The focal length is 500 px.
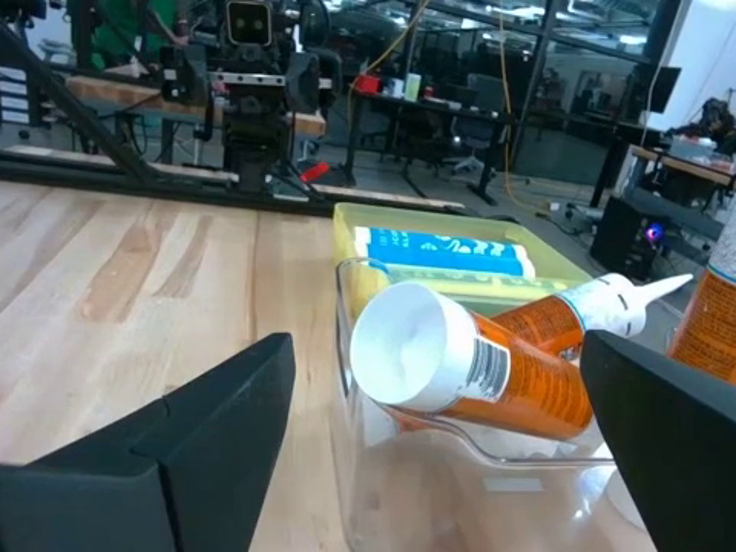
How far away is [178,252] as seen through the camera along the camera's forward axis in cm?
55.1

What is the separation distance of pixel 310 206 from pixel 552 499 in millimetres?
532

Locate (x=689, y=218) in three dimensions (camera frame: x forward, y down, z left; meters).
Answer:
(3.024, -0.368, -2.053)

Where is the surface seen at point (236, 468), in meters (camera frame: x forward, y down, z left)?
(0.079, 0.030, 0.020)

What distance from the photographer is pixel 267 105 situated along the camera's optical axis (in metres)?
0.544

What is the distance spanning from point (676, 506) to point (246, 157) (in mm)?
682

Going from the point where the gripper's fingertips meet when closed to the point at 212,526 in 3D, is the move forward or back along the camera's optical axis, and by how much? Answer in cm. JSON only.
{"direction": "back", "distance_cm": 3.6}

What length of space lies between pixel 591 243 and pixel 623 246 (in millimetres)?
503

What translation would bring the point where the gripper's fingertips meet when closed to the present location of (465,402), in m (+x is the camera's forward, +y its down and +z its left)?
(0.087, 0.033, -0.021)

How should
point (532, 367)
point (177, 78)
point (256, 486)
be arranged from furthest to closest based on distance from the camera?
point (177, 78)
point (532, 367)
point (256, 486)

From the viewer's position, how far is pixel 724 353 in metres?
0.244

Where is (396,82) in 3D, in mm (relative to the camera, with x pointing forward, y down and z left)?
(3731, -1466, -218)

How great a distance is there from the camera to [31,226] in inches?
21.62

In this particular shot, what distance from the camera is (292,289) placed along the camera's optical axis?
0.516 m

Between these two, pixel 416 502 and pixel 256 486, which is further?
pixel 416 502

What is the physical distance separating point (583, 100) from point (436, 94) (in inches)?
61.98

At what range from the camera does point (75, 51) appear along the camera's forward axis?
1687 mm

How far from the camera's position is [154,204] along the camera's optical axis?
2.218 feet

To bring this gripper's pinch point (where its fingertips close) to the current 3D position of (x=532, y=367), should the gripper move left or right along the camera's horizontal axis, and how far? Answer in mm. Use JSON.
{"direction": "right", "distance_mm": 57}

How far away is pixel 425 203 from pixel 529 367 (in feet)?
2.203

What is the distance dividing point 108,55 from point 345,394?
1837mm

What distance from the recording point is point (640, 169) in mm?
3421

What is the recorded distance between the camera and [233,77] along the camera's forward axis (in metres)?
0.522

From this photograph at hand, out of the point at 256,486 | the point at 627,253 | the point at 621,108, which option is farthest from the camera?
the point at 621,108

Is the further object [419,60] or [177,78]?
[419,60]

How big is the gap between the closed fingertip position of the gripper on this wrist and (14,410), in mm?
308

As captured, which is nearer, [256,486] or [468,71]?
[256,486]
